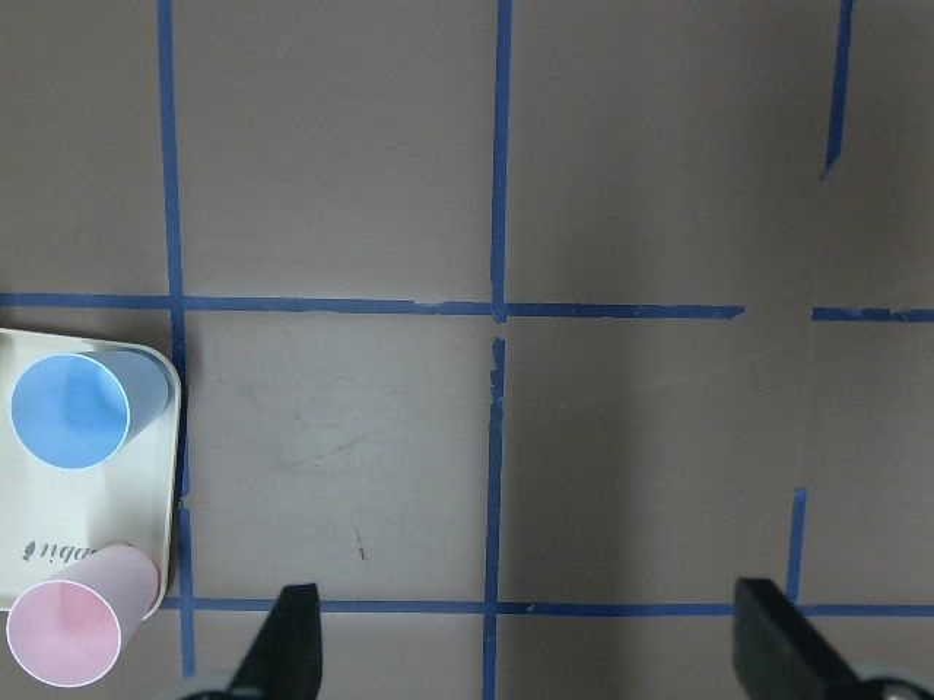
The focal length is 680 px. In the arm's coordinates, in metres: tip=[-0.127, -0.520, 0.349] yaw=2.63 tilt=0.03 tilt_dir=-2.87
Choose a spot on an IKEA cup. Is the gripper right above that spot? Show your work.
IKEA cup: at (79, 404)
Going straight down, the gripper lands at: (481, 385)
Offset right in the image: about -0.289 m
Offset up in the image: about -0.004 m
Image right, in the arm's axes = (cos(yaw), sin(yaw)) = (cos(2.63), sin(2.63)) = (-0.872, 0.490)
Image up, in the arm's axes = (-sin(yaw), cos(yaw)) = (-0.490, -0.872)
Move = offset right * image right + offset up * image up = -0.289 * (-0.872, 0.490) + (-0.004) * (-0.490, -0.872) = (0.254, -0.138) m
Goal = tip + move = (-0.127, -0.520) + (0.254, -0.138) = (0.127, -0.658) m
Length of the move = sqrt(0.254^2 + (-0.138)^2) = 0.289 m
Lined up (within 0.02 m)? 0.289 >= 0.02, so no
